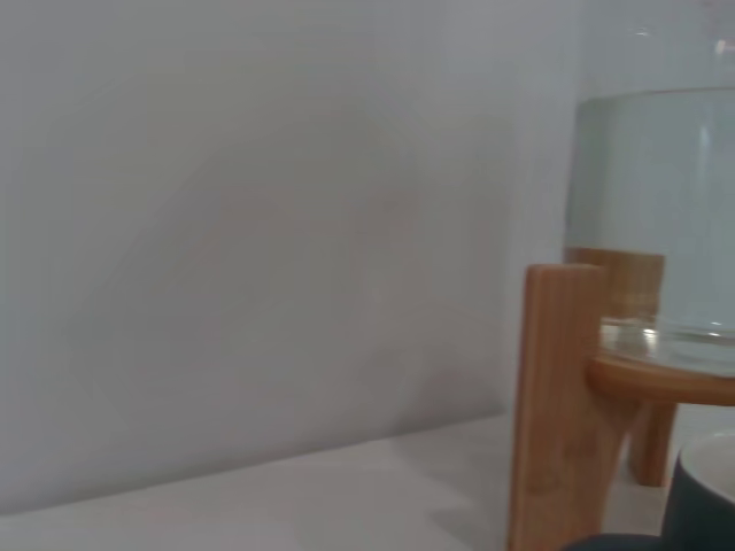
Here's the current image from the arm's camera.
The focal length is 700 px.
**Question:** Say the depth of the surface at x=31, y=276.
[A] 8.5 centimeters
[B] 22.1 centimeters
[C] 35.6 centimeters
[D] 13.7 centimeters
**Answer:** [C]

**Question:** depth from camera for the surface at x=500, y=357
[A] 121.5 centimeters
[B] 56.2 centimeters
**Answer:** [B]

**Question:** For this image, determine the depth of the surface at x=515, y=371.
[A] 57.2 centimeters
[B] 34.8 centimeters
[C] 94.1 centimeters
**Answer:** [A]

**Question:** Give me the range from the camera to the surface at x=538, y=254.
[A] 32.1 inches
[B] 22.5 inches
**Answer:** [B]

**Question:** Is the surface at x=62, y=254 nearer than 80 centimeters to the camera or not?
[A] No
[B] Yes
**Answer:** [B]

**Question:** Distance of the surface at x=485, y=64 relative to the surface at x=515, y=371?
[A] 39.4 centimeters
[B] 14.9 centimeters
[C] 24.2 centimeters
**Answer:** [C]

